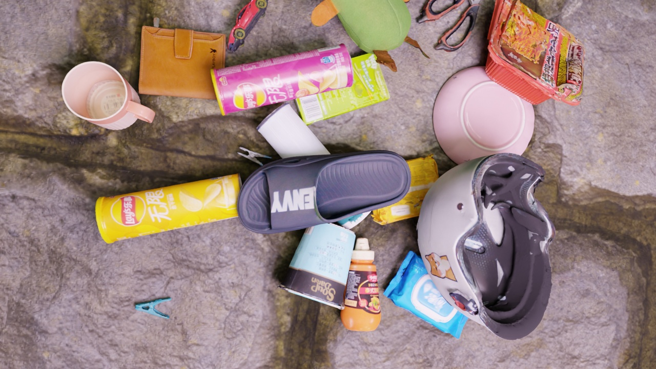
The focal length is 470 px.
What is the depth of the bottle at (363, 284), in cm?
77.8
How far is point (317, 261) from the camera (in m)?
0.693
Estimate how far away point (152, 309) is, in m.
0.736
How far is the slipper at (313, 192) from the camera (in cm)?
68.7
